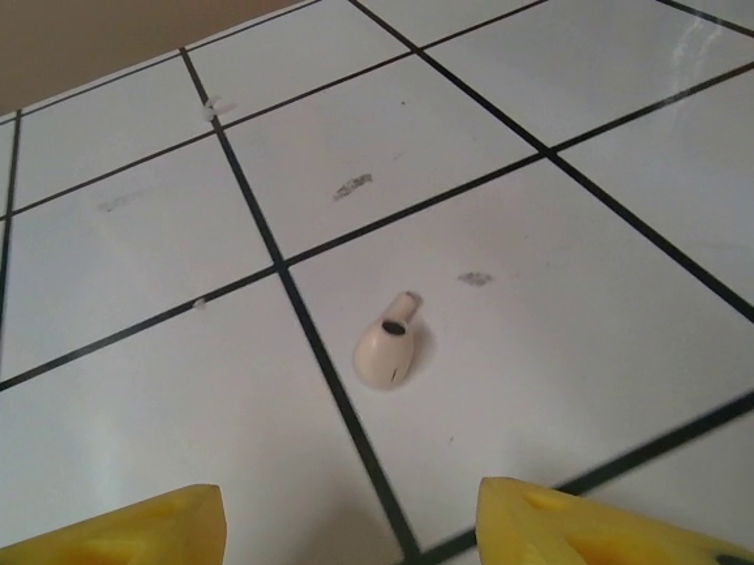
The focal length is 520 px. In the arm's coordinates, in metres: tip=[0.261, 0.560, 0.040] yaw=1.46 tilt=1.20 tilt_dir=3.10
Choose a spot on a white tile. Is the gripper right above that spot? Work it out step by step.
White tile: pixel (592, 346)
Spot straight below the gripper: (367, 550)
Error right in the picture ≈ 0.060 m
Error up in the picture ≈ 0.045 m
Picture right, in the arm's axes = (cos(yaw), sin(yaw)) = (cos(1.46), sin(1.46)) = (0.111, 0.994)
Picture up, in the arm's axes = (-sin(yaw), cos(yaw)) = (-0.994, 0.111)
Move = error right × picture right + error up × picture up = 0.060 × (0.111, 0.994) + 0.045 × (-0.994, 0.111) = (-0.038, 0.065) m
Goal = tip + move = (0.261, 0.560) + (-0.038, 0.065) = (0.223, 0.625) m
Distance to move = √((-0.038)² + 0.065²) = 0.075 m
Lined up (within 0.02 m)? 0.075 ≥ 0.02, so no
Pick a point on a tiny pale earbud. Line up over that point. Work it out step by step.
Tiny pale earbud: pixel (384, 351)
Spot straight below the gripper: (367, 550)
Error right in the picture ≈ 0.008 m
Error up in the picture ≈ 0.043 m
Picture right, in the arm's axes = (cos(yaw), sin(yaw)) = (cos(1.46), sin(1.46)) = (0.111, 0.994)
Picture up, in the arm's axes = (-sin(yaw), cos(yaw)) = (-0.994, 0.111)
Move = error right × picture right + error up × picture up = 0.008 × (0.111, 0.994) + 0.043 × (-0.994, 0.111) = (-0.042, 0.013) m
Goal = tip + move = (0.261, 0.560) + (-0.042, 0.013) = (0.219, 0.573) m
Distance to move = √((-0.042)² + 0.013²) = 0.044 m
Already lined up (within 0.02 m)? 0.044 ≥ 0.02, so no
